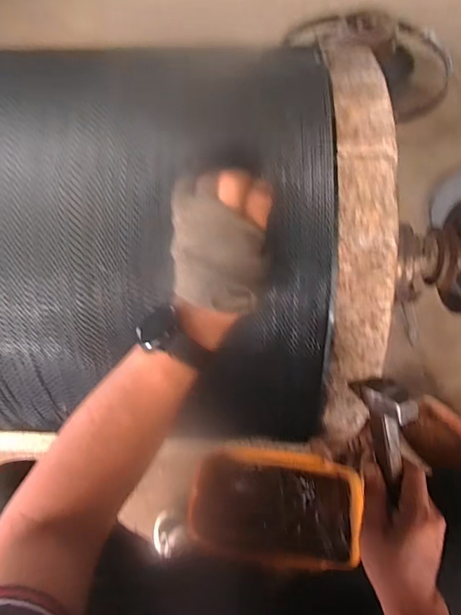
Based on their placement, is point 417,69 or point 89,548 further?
point 417,69

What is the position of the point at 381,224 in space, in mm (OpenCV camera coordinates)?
(155, -85, 439)

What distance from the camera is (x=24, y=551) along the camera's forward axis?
0.322 meters

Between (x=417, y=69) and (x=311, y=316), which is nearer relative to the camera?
(x=311, y=316)

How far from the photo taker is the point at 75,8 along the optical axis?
5.994 ft

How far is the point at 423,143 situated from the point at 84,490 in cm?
143.1

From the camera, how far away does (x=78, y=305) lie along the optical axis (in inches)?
18.38

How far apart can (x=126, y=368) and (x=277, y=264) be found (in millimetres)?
184

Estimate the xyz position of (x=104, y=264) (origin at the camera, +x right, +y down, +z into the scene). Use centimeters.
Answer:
(-13.5, -4.6, 45.7)

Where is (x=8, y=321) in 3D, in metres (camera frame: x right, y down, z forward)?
(-0.247, 0.016, 0.475)

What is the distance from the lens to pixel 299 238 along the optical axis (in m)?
0.442

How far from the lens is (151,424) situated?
37.8 cm

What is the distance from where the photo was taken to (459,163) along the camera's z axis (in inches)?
51.58

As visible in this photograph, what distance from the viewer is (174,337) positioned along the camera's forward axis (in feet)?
1.245

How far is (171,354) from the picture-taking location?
0.380m

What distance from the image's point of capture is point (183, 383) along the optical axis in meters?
0.388

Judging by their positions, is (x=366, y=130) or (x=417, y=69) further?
(x=417, y=69)

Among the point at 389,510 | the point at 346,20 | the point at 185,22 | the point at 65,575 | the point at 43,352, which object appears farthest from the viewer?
the point at 185,22

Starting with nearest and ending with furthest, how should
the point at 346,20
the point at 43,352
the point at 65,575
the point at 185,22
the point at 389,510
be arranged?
1. the point at 65,575
2. the point at 389,510
3. the point at 43,352
4. the point at 346,20
5. the point at 185,22

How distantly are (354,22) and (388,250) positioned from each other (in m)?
1.236

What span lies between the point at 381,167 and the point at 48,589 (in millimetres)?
478

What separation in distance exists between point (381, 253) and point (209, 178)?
0.641 ft

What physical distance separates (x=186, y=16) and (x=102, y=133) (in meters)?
1.697
